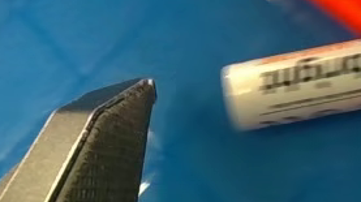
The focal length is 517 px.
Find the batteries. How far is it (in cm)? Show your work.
Position in the image: (353, 76)
Edges: (346, 42), (359, 109)
Apparent size = sqrt((359 - 346)^2 + (109 - 42)^2) = 68 px
True size: about 1.4 cm
Distance from the camera = focal length * true size / apparent size = 517 * 1.4 / 68 = 10.6 cm
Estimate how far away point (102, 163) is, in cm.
7.4
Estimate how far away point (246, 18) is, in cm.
11.9
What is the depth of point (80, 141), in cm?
7.0
